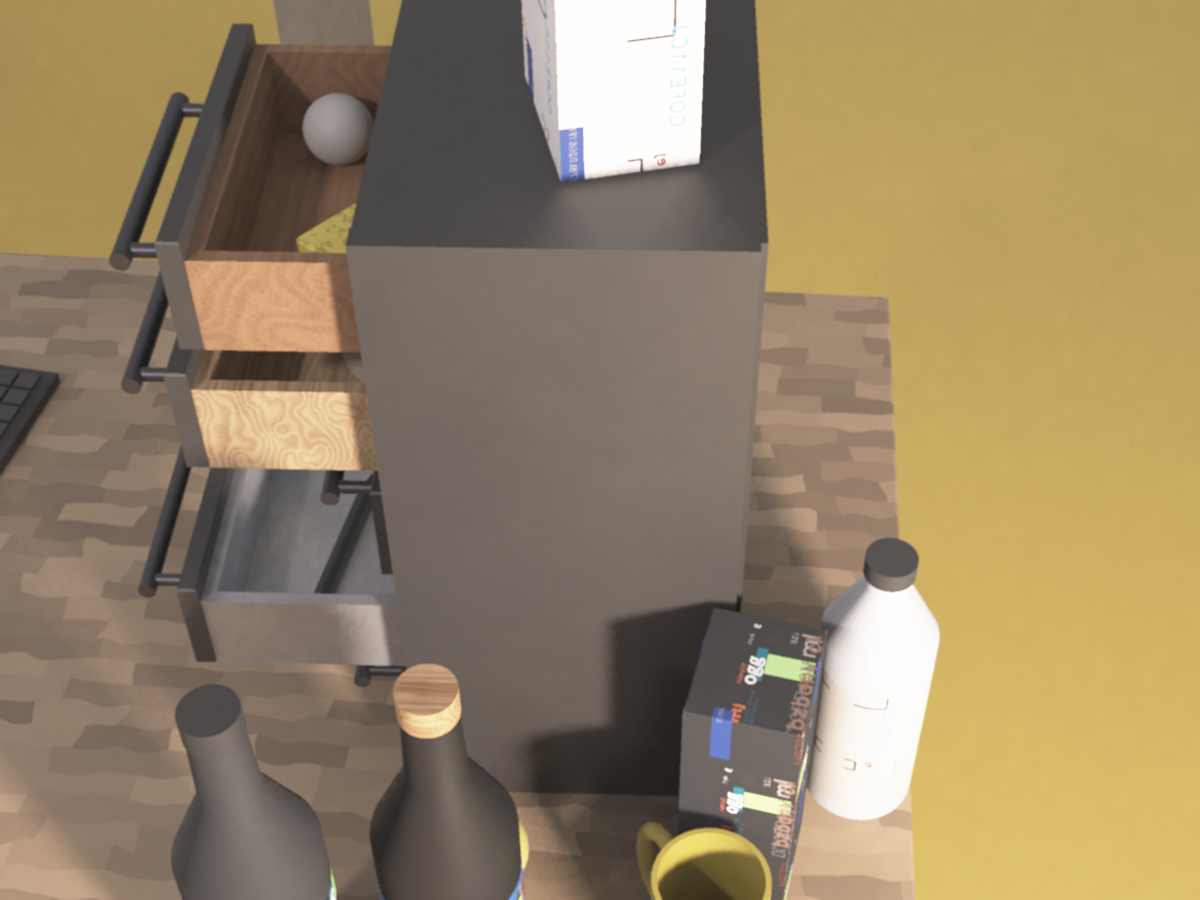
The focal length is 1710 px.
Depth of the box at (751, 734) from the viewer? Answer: 35.6 in
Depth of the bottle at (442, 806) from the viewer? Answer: 32.5 in
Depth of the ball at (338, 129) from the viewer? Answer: 37.3 in
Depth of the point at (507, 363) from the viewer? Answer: 33.0 in
